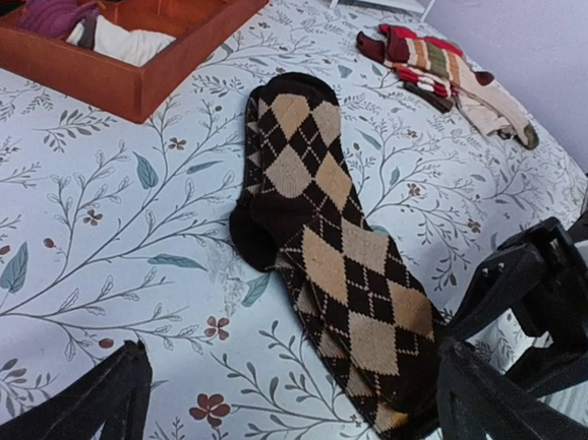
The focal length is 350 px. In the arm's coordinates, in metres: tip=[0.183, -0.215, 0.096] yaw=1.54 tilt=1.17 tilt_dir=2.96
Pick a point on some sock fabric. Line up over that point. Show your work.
Sock fabric: at (372, 305)
Where the gripper would land: (236, 394)
Gap right in the image ≈ 0.081 m
Gap up in the image ≈ 0.058 m
Image right, in the arm's axes = (cos(yaw), sin(yaw)) = (cos(1.54), sin(1.54)) = (0.031, 1.000)
Image up, in the arm's axes = (-sin(yaw), cos(yaw)) = (-1.000, 0.031)
Move = gap right * image right + gap up * image up = 0.081 * (0.031, 1.000) + 0.058 * (-1.000, 0.031) = (-0.055, 0.083) m
Target = tip + move = (0.183, -0.215) + (-0.055, 0.083) = (0.128, -0.132) m
Length of the move = sqrt((-0.055)^2 + 0.083^2) = 0.100 m
Lined up to begin with (within 0.02 m)? 0.100 >= 0.02, so no
